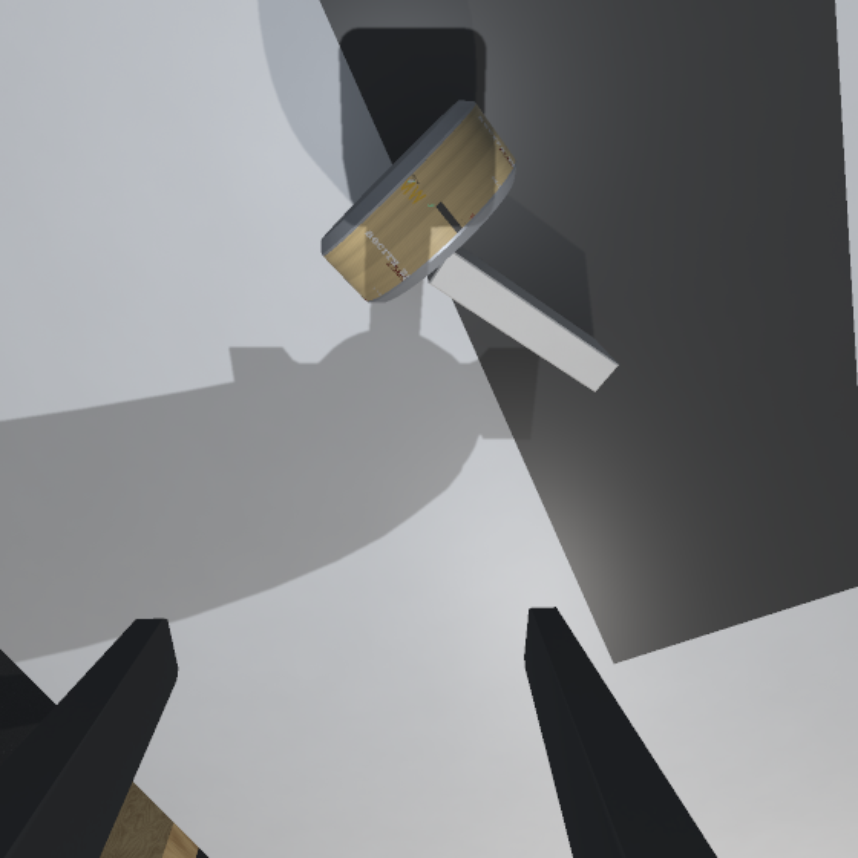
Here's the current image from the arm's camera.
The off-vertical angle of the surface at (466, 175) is 57 degrees.
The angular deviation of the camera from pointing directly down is 29 degrees.
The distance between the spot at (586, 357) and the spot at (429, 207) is 11.8 centimetres.
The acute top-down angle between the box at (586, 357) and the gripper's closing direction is 32 degrees.
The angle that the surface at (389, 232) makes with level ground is 14 degrees.
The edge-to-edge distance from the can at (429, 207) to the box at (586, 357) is 0.6 centimetres.
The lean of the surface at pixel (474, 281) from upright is 90 degrees.
